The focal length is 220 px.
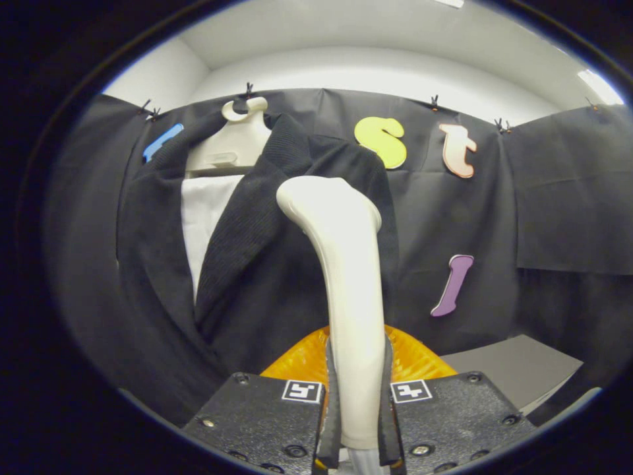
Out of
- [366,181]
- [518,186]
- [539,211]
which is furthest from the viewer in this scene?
[518,186]

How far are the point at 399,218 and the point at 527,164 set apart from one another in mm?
655

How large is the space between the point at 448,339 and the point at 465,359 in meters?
0.384

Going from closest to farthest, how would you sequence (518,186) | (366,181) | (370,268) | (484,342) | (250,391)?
(250,391) < (370,268) < (366,181) < (518,186) < (484,342)

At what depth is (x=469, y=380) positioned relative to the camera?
0.156 ft

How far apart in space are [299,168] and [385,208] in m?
0.105

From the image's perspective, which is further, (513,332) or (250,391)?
(513,332)

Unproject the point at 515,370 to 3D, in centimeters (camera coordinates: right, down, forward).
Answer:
(44.7, 37.0, 23.9)

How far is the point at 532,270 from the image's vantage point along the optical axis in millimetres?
556

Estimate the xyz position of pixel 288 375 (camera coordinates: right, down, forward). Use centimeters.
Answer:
(-1.7, 7.0, 7.8)

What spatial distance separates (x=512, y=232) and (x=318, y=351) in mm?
967

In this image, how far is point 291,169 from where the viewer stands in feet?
0.682

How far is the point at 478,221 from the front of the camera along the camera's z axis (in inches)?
25.75

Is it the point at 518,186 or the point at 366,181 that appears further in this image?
the point at 518,186

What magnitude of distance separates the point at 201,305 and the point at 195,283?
0.029 metres

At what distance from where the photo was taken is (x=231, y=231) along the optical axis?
19.0 centimetres

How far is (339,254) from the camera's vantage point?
11.8cm

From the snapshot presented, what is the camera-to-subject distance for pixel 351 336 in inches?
3.95

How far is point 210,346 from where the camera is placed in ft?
0.602

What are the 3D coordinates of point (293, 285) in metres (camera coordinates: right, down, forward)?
(-0.023, 0.052, 0.199)

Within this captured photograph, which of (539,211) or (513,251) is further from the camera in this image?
(513,251)

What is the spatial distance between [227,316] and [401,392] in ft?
0.597

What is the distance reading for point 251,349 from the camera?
18.7 cm
